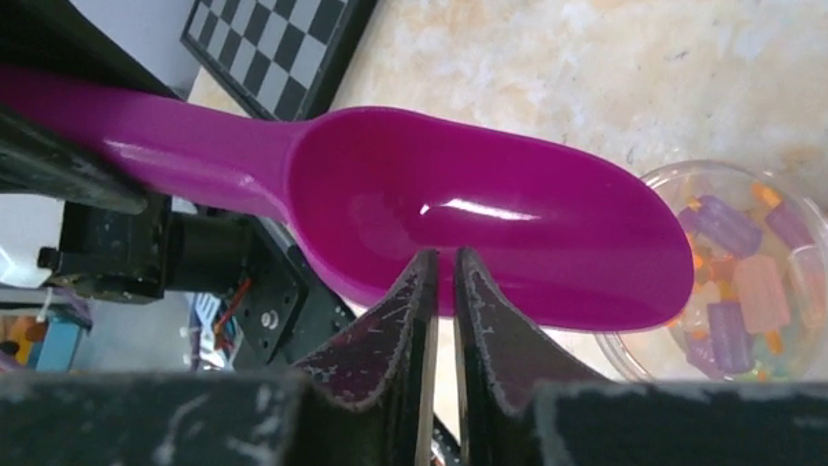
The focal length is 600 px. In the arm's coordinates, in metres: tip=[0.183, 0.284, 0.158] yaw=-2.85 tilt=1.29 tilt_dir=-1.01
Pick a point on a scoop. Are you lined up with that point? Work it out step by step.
Scoop: at (386, 183)
Going straight down, the gripper lands at: (526, 275)
Offset right in the image ≈ -0.026 m
Offset up in the image ≈ 0.025 m
Image right, in the arm's axes = (cos(yaw), sin(yaw)) = (cos(-2.85), sin(-2.85)) = (-0.958, -0.287)
Image up, in the arm's axes = (-sin(yaw), cos(yaw)) = (0.287, -0.958)
Move = offset right × image right + offset up × image up = -0.026 × (-0.958, -0.287) + 0.025 × (0.287, -0.958) = (0.032, -0.016) m
Goal = tip + move = (0.183, 0.284) + (0.032, -0.016) = (0.215, 0.268) m
Distance to move = √(0.032² + (-0.016)²) = 0.036 m
Lined up (within 0.02 m)? 0.036 ≥ 0.02, so no
